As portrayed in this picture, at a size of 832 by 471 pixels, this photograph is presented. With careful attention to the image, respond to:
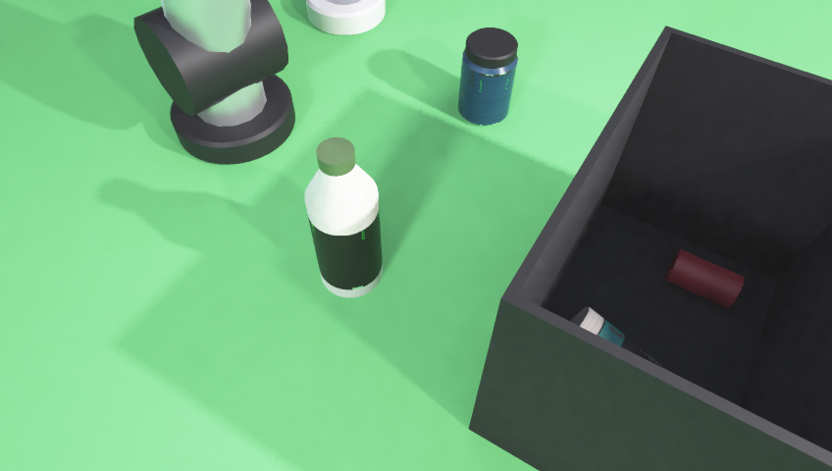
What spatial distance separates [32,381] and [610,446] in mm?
488

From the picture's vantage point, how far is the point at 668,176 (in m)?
0.585

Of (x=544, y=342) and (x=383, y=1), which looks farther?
(x=383, y=1)

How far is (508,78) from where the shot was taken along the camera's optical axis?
0.677 m

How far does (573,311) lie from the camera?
579 mm

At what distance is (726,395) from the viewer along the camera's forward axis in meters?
0.531

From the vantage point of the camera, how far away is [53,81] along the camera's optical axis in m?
0.771

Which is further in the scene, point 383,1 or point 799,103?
point 383,1

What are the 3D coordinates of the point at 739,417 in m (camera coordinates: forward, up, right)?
(0.298, -0.090, 0.160)

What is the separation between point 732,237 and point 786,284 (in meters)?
0.063

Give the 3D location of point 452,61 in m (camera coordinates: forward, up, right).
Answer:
(0.805, 0.233, 0.049)

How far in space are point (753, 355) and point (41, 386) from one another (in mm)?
641

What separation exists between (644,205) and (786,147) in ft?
0.496

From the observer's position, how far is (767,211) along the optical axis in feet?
1.816

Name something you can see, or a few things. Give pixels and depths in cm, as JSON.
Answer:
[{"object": "cylinder", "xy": [704, 279], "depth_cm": 56.8}, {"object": "jar", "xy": [488, 76], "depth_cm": 66.6}]

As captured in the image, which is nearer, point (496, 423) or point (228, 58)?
point (496, 423)

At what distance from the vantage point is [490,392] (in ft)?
1.427

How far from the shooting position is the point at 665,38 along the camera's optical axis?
47.9 cm
